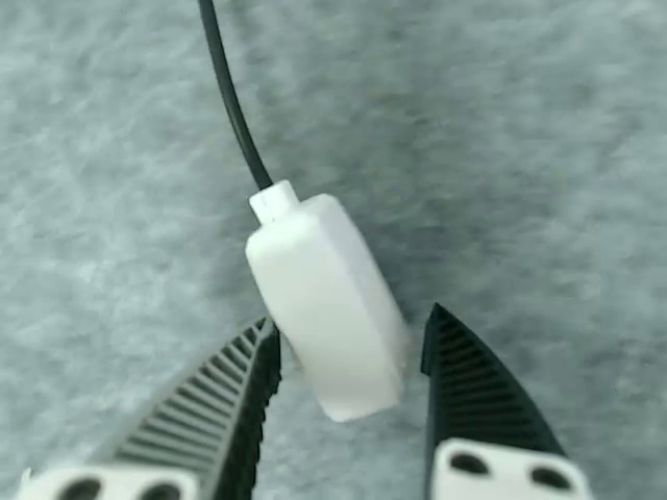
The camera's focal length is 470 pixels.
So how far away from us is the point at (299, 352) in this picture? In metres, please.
0.115m
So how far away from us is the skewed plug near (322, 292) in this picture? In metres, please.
0.109m
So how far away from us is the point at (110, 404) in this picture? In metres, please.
0.142m
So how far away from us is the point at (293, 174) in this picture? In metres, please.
0.131m
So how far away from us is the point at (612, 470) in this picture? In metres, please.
0.133m
